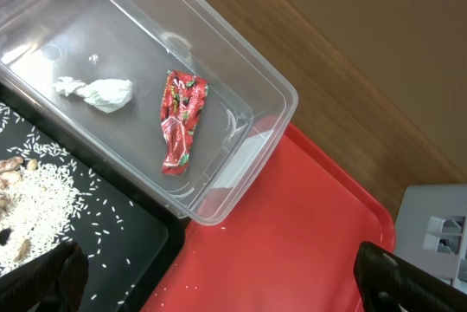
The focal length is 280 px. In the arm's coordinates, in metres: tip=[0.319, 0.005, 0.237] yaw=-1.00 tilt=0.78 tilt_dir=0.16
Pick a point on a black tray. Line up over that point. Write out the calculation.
Black tray: at (148, 243)
Spot straight below the gripper: (138, 234)
Offset right in the image ≈ 0.012 m
Offset up in the image ≈ -0.010 m
Image right, in the arm's axes = (cos(yaw), sin(yaw)) = (cos(-1.00), sin(-1.00)) = (0.540, -0.841)
Image up, in the arm's axes = (-sin(yaw), cos(yaw)) = (0.841, 0.540)
Move = offset right × image right + offset up × image up = 0.012 × (0.540, -0.841) + (-0.010) × (0.841, 0.540) = (-0.002, -0.015) m
Target = tip + move = (0.319, 0.005) + (-0.002, -0.015) = (0.317, -0.010) m
Distance to move = √((-0.002)² + (-0.015)²) = 0.015 m
Already lined up (within 0.02 m)? 0.015 < 0.02, so yes
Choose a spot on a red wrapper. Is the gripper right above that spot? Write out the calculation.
Red wrapper: at (187, 87)
Spot straight below the gripper: (138, 234)
Offset right in the image ≈ 0.046 m
Offset up in the image ≈ 0.184 m
Image right, in the arm's axes = (cos(yaw), sin(yaw)) = (cos(-1.00), sin(-1.00)) = (0.540, -0.841)
Image up, in the arm's axes = (-sin(yaw), cos(yaw)) = (0.841, 0.540)
Move = offset right × image right + offset up × image up = 0.046 × (0.540, -0.841) + 0.184 × (0.841, 0.540) = (0.180, 0.061) m
Target = tip + move = (0.319, 0.005) + (0.180, 0.061) = (0.499, 0.066) m
Distance to move = √(0.180² + 0.061²) = 0.190 m
Lined up (within 0.02 m)? 0.190 ≥ 0.02, so no
